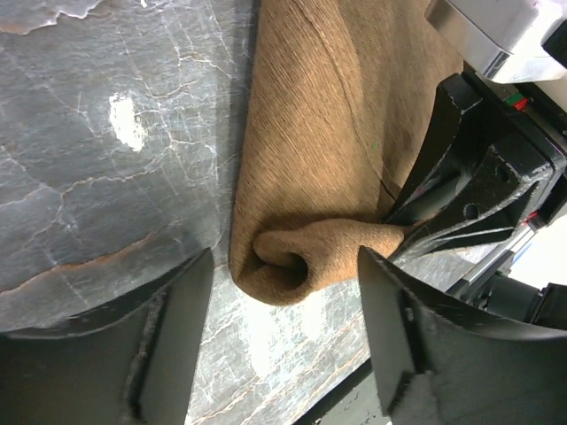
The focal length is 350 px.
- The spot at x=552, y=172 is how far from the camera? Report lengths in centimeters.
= 13.5
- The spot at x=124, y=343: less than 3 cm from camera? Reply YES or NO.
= NO
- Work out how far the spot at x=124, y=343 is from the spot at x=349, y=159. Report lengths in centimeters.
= 15.5
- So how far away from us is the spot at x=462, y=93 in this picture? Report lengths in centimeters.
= 15.9
